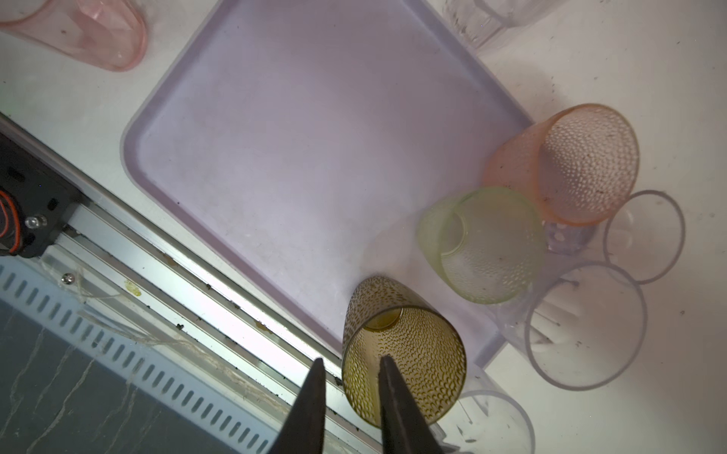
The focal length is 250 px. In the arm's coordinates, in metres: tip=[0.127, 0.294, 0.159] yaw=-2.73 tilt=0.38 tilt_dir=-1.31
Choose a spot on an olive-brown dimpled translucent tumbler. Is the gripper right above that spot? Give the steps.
Olive-brown dimpled translucent tumbler: at (395, 325)
Where the gripper would land: (343, 268)
Gap right in the picture ≈ 0.049 m
Gap up in the picture ≈ -0.048 m
Picture right, in the arm's axes = (cos(yaw), sin(yaw)) = (cos(-2.73), sin(-2.73)) = (-0.916, -0.400)
Picture up, in the arm's axes = (-sin(yaw), cos(yaw)) = (0.400, -0.916)
Move = gap right × picture right + gap up × picture up = 0.049 × (-0.916, -0.400) + (-0.048) × (0.400, -0.916) = (-0.064, 0.024) m
Target = tip + move = (0.127, 0.294) + (-0.064, 0.024) = (0.063, 0.318) m
Distance to move = √((-0.064)² + 0.024²) = 0.068 m
Lined up (within 0.02 m)? 0.068 ≥ 0.02, so no
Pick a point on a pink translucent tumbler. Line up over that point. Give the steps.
Pink translucent tumbler: at (94, 30)
Where the gripper would land: (343, 268)
Gap right in the picture ≈ -0.175 m
Gap up in the picture ≈ 0.169 m
Picture right, in the arm's axes = (cos(yaw), sin(yaw)) = (cos(-2.73), sin(-2.73)) = (-0.916, -0.400)
Picture up, in the arm's axes = (-sin(yaw), cos(yaw)) = (0.400, -0.916)
Move = gap right × picture right + gap up × picture up = -0.175 × (-0.916, -0.400) + 0.169 × (0.400, -0.916) = (0.228, -0.085) m
Target = tip + move = (0.127, 0.294) + (0.228, -0.085) = (0.355, 0.209) m
Distance to move = √(0.228² + (-0.085)²) = 0.243 m
Already lined up (within 0.02 m)? 0.243 ≥ 0.02, so no
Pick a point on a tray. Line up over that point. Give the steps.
Tray: at (324, 114)
Where the gripper would land: (343, 268)
Gap right in the picture ≈ -0.019 m
Gap up in the picture ≈ 0.132 m
Picture right, in the arm's axes = (cos(yaw), sin(yaw)) = (cos(-2.73), sin(-2.73)) = (-0.916, -0.400)
Picture up, in the arm's axes = (-sin(yaw), cos(yaw)) = (0.400, -0.916)
Move = gap right × picture right + gap up × picture up = -0.019 × (-0.916, -0.400) + 0.132 × (0.400, -0.916) = (0.070, -0.113) m
Target = tip + move = (0.127, 0.294) + (0.070, -0.113) = (0.197, 0.181) m
Distance to move = √(0.070² + (-0.113)²) = 0.133 m
Already lined up (within 0.02 m)? 0.133 ≥ 0.02, so no
